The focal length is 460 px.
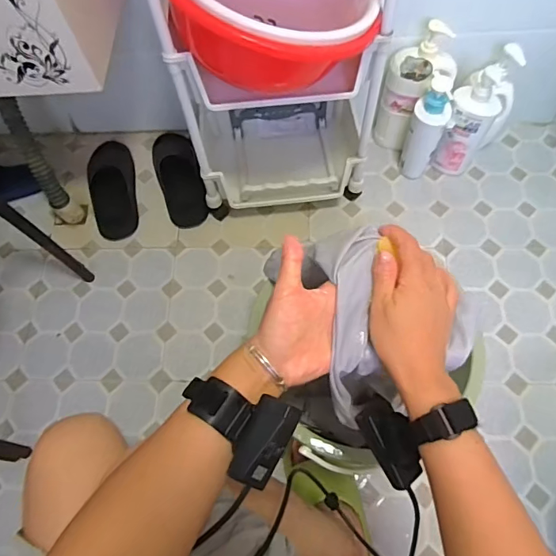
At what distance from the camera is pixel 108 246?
40.59 inches

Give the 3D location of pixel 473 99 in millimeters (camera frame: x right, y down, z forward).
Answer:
(381, -349, 901)

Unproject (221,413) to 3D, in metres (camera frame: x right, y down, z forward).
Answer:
(-0.047, 0.112, 0.381)

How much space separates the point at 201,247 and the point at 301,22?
1.586 ft

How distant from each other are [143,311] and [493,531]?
0.781m

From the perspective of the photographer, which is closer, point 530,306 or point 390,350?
point 390,350

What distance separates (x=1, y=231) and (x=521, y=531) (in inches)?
44.41

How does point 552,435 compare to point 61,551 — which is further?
point 552,435

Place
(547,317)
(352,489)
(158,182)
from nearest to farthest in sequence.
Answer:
(352,489) < (547,317) < (158,182)

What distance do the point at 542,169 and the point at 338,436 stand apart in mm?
825

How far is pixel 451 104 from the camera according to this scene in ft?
2.986

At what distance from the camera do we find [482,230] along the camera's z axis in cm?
100.8

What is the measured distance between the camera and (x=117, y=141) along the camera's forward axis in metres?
1.156

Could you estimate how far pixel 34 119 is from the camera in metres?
1.106

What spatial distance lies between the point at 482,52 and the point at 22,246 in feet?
3.584

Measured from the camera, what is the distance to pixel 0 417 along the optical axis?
0.904 meters

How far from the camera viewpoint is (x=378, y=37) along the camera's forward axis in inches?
26.72

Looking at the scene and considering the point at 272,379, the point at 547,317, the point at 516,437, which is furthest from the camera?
the point at 547,317

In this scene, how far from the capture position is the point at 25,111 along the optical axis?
1073mm

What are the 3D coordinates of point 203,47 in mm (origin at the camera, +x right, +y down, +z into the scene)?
(-106, -330, 662)

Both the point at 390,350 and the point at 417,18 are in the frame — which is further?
the point at 417,18

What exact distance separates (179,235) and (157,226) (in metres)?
0.058

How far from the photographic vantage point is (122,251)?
1029 millimetres
